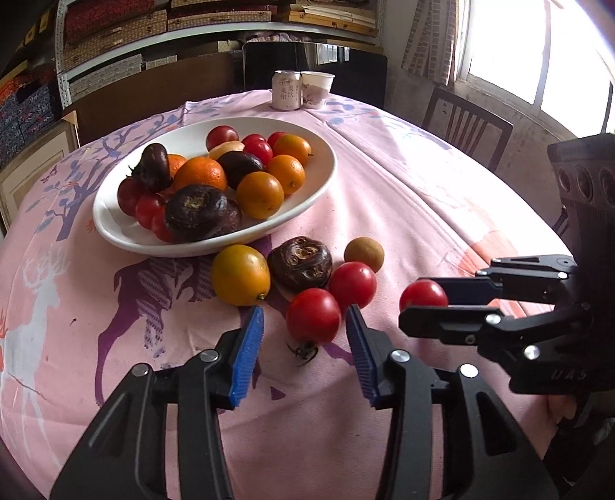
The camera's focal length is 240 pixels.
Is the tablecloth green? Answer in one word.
Pink.
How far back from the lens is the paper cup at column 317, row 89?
0.420 m.
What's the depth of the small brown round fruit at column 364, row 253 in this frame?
0.159 m.
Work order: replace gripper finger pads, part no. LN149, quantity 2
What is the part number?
Part no. LN149
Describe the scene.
A white oval dish of red, orange and dark brown produce sits on a table with a patterned cloth, and more pieces lie in front of it. Black gripper jaws reach in from the bottom and the right, and one holds a small red piece. A can and a cup stand behind the dish, with shelves, a chair and a bright window in the background.
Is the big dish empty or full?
The big dish is full of round fruit or vegetables.
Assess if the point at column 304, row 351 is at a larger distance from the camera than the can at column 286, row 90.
No.
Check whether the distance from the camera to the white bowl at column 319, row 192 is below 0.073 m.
No.
